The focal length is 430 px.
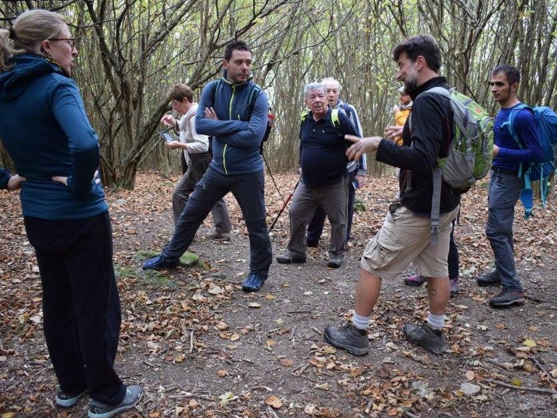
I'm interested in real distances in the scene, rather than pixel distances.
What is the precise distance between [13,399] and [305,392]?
1.76 m

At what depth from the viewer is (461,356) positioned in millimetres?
3134

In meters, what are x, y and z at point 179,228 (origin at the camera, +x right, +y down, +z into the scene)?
(-0.94, 0.18, 4.12)

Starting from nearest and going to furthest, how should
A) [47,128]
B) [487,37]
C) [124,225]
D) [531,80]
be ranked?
[47,128] < [124,225] < [531,80] < [487,37]

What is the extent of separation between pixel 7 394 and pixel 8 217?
432 cm

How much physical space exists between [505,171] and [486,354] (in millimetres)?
1643

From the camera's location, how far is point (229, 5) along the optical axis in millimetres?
7176

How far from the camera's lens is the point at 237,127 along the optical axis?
3739 millimetres

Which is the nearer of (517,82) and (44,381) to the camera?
(44,381)

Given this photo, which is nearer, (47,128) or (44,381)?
(47,128)

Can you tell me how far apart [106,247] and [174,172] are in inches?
417

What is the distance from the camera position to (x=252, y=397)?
2685mm

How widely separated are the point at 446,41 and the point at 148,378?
8028 millimetres

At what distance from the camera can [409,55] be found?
270 cm

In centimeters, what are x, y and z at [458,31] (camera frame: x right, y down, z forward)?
(422, -416, 1000)

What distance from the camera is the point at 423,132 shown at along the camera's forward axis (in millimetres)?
2508

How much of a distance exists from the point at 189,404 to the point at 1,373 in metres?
1.29

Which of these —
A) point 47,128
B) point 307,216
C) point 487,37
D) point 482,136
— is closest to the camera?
point 47,128

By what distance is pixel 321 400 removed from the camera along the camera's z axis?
8.71 feet

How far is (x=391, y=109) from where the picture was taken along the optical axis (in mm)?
12308

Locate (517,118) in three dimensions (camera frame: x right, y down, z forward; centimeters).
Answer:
(208, -79, 370)

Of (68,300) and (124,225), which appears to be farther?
(124,225)

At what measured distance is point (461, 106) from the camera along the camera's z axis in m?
2.63
